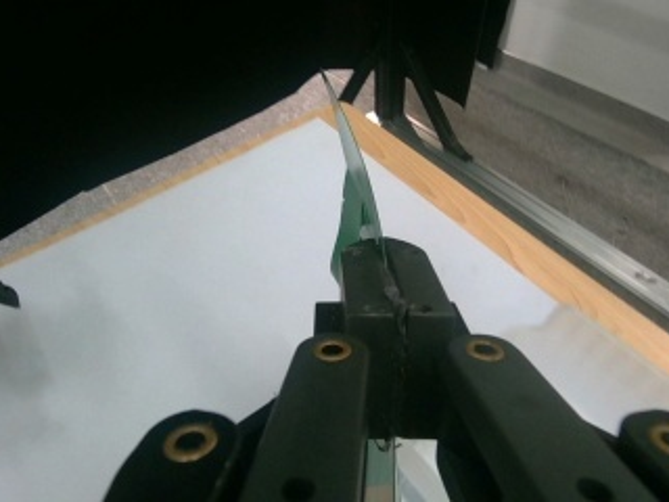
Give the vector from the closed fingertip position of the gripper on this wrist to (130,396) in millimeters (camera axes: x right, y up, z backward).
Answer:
(-182, -117, -273)

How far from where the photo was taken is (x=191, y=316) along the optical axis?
0.430 metres

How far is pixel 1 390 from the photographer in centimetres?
39.9

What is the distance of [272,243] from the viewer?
47.8cm

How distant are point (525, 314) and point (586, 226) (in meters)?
1.011

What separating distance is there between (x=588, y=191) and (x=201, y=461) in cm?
151.4

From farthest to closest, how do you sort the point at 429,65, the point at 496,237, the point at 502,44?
the point at 502,44 > the point at 429,65 > the point at 496,237

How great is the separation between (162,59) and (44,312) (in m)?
0.836

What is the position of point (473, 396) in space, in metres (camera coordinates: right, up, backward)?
(0.019, -0.020, -0.062)

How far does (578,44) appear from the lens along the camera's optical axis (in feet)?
4.924

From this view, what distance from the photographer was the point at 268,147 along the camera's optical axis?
0.576 metres

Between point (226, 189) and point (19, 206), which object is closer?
point (226, 189)

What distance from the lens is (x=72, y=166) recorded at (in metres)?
1.088

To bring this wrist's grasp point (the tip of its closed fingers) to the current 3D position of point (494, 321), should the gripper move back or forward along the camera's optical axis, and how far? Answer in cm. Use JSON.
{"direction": "forward", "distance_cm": 29.1}

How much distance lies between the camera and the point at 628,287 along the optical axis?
113.2 cm

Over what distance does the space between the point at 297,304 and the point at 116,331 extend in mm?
172

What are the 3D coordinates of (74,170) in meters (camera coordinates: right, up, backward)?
(-0.626, 0.194, -1.096)

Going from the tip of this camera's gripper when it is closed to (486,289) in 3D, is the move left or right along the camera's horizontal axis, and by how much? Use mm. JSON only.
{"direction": "right", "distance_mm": 132}

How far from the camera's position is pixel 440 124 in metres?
1.467

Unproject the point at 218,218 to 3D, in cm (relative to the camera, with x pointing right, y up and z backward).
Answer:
(-12.9, 3.6, -50.7)

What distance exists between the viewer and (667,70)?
1336mm

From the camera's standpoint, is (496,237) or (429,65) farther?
(429,65)

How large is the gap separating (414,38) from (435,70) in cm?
11.6

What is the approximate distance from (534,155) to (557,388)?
1271 millimetres

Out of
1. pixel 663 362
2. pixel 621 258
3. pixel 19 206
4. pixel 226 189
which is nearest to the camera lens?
pixel 663 362

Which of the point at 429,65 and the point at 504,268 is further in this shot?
the point at 429,65

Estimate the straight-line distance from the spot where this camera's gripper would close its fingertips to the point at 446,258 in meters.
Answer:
0.353
